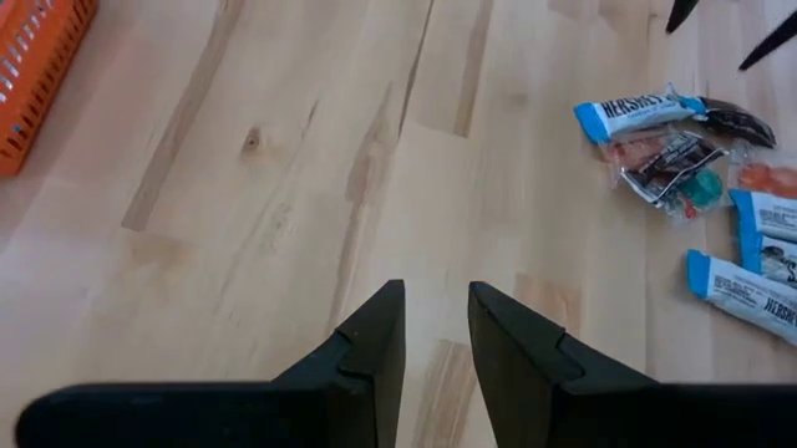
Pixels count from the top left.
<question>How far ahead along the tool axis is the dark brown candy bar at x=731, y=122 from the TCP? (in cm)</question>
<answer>approximately 20.5 cm</answer>
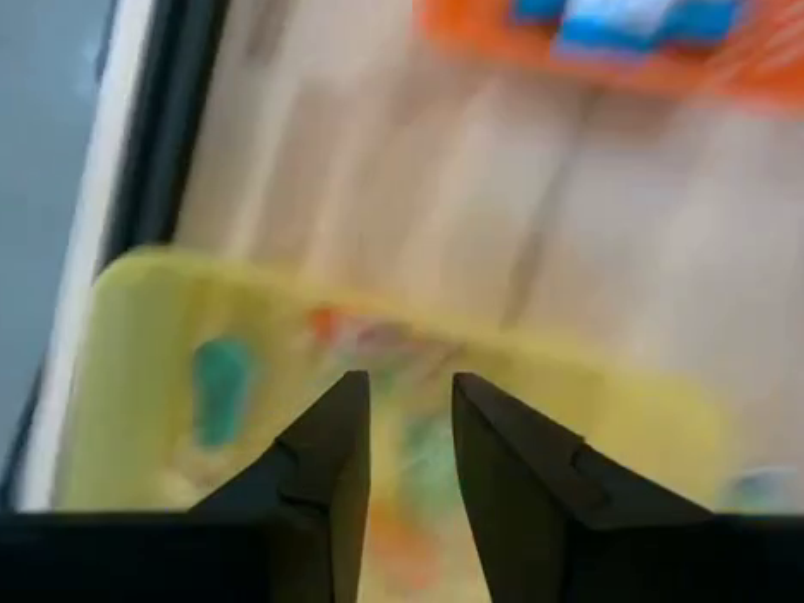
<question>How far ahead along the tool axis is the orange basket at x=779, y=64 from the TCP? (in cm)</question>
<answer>approximately 7.4 cm</answer>
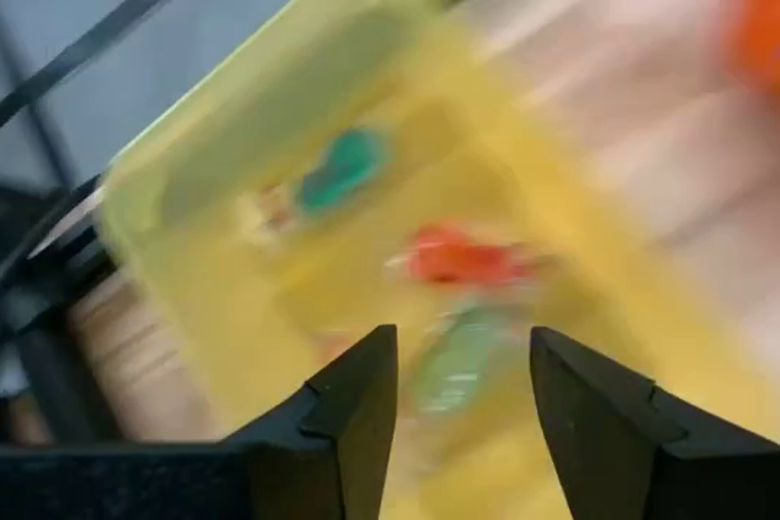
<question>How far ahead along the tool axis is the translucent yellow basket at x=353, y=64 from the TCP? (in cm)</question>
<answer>approximately 10.1 cm</answer>
